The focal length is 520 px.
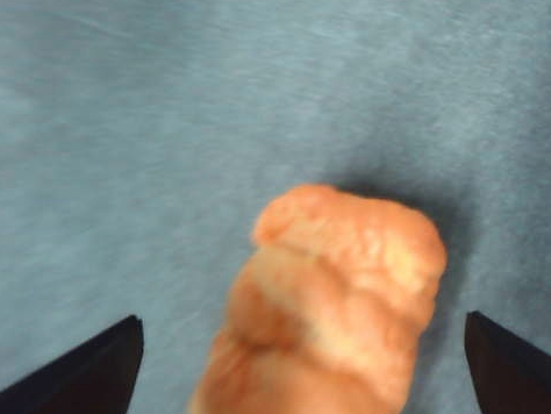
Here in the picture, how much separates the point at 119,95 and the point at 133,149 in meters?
0.022

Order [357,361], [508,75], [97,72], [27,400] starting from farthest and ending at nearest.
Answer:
[97,72] → [508,75] → [357,361] → [27,400]

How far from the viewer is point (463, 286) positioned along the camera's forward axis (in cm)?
16.6

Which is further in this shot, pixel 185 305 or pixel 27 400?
pixel 185 305

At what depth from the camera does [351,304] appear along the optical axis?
13.4 centimetres

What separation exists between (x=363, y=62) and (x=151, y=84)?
8.0 centimetres

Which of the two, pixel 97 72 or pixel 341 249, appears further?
pixel 97 72

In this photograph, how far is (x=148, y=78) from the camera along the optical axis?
0.202 meters

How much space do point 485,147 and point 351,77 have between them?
0.052 metres

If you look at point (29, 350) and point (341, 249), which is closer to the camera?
point (341, 249)

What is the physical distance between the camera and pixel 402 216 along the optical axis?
14.1 centimetres

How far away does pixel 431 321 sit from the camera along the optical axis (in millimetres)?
167

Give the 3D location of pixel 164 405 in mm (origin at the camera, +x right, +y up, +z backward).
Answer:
(-37, -66, -178)

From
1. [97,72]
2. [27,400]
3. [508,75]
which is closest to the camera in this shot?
[27,400]

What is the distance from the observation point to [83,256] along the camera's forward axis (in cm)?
19.3

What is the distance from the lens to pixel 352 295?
13.5 centimetres

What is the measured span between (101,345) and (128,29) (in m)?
0.141

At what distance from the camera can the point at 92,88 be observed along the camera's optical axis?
20.5cm

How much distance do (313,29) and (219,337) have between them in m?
0.115

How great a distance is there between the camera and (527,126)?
171 mm

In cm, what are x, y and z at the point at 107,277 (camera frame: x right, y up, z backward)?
(-5.9, -2.5, -19.0)

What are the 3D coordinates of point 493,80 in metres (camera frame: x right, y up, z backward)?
(0.074, 0.043, -0.176)

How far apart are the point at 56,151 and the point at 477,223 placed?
0.155 metres
